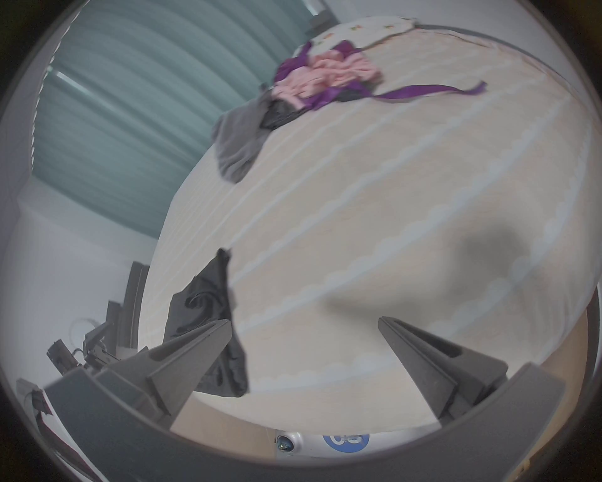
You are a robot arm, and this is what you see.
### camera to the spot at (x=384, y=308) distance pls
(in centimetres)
Its depth is about 11.5 centimeters.

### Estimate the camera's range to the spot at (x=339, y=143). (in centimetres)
Depth: 21.2 centimeters.

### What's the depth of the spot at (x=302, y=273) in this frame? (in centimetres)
It's 17.4 centimeters away.

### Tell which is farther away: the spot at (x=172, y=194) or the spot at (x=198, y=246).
Probably the spot at (x=172, y=194).

